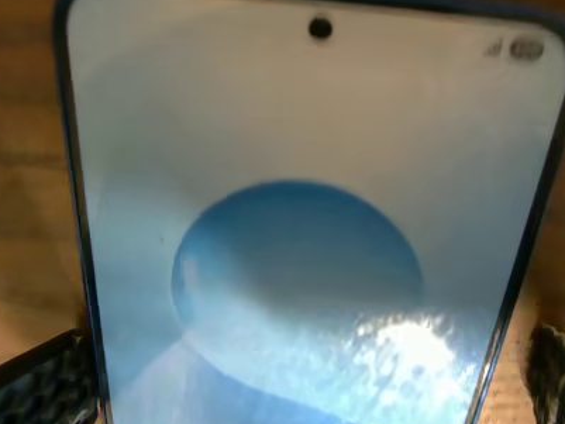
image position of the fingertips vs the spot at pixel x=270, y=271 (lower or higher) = lower
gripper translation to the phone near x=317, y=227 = 0.000 m to the right, 0.035 m up, 0.006 m back
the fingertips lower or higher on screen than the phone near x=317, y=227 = lower
